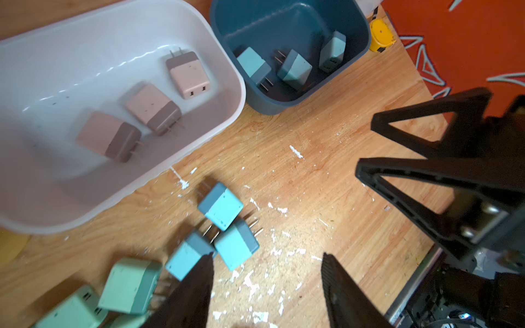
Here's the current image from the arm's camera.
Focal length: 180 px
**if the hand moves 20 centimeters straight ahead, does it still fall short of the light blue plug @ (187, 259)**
no

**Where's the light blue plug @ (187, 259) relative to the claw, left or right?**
left

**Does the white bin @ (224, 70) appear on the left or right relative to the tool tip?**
left

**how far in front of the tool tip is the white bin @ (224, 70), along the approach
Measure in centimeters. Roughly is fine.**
20

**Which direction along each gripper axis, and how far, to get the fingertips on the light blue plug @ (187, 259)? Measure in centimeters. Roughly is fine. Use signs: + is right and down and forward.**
(-9, 10, 8)

